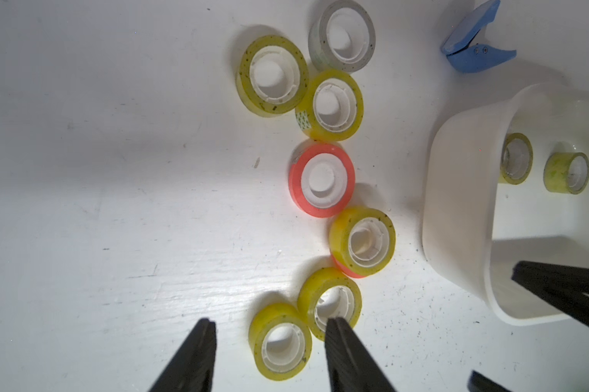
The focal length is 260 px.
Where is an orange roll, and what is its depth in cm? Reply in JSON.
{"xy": [295, 183], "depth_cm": 19.3}
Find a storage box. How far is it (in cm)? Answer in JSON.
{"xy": [460, 203], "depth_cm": 19.7}
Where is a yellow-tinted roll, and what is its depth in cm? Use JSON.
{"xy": [258, 330], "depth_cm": 18.8}
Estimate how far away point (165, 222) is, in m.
0.175
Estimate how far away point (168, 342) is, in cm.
18.2
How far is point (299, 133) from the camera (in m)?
0.199
